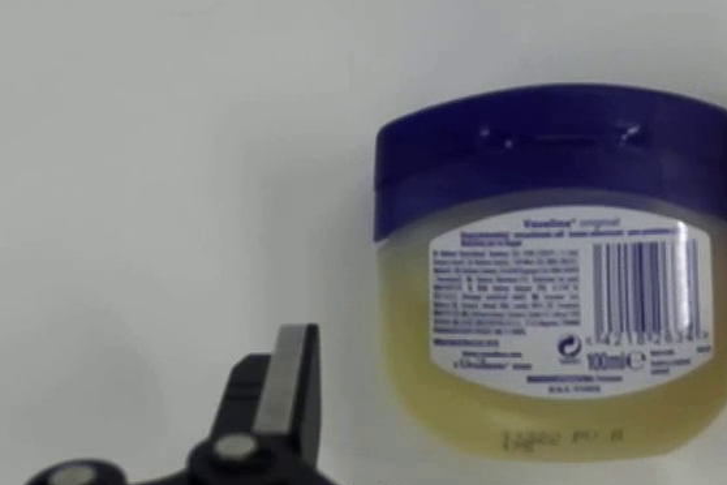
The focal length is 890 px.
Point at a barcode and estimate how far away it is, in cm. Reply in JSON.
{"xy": [648, 309], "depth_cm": 15.9}
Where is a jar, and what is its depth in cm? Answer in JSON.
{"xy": [555, 188], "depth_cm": 15.8}
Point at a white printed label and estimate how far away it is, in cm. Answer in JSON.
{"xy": [572, 286], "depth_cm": 15.9}
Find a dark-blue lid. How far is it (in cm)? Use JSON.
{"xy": [589, 136], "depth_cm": 15.7}
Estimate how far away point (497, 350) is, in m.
0.161
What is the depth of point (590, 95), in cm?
15.7
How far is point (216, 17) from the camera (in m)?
0.206
